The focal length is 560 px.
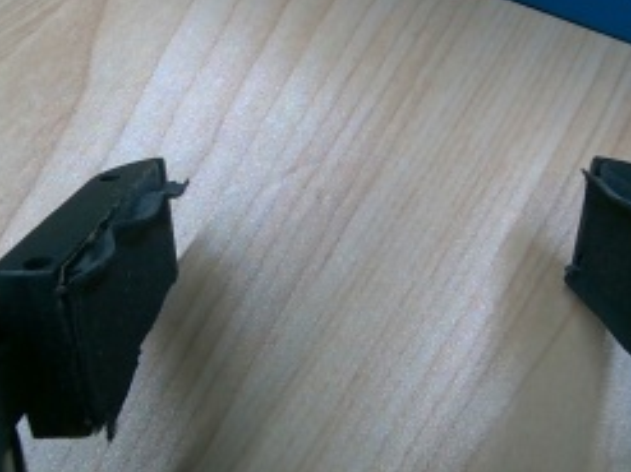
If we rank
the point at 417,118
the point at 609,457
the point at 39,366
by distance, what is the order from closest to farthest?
the point at 39,366 → the point at 609,457 → the point at 417,118

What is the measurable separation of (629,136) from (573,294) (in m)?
0.038

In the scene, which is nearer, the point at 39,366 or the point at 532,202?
the point at 39,366

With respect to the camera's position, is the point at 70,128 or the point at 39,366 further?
the point at 70,128

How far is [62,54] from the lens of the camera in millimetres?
124

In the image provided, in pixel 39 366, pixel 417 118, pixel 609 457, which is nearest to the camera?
pixel 39 366

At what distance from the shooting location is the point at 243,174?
0.111 metres

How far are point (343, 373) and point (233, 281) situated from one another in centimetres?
2.6

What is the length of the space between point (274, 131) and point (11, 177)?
53 millimetres

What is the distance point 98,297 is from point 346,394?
0.149ft

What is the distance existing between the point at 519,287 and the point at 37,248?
0.079m

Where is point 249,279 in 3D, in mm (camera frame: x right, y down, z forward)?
(-12, 8, 103)

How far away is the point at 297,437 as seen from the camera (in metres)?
0.093

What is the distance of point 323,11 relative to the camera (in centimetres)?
12.6

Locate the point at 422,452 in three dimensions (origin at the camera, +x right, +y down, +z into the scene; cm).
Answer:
(1.8, 3.5, 9.1)

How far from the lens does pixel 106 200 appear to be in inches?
3.11

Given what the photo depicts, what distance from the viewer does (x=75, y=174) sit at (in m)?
0.113

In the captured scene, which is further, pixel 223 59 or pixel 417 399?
pixel 223 59

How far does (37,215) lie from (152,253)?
40 mm

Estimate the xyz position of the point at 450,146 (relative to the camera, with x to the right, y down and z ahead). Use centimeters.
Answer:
(2.8, -1.8, 11.2)

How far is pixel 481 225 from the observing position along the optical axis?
0.345 feet

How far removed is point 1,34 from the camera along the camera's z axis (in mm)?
127

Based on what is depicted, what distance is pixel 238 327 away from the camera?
100 millimetres
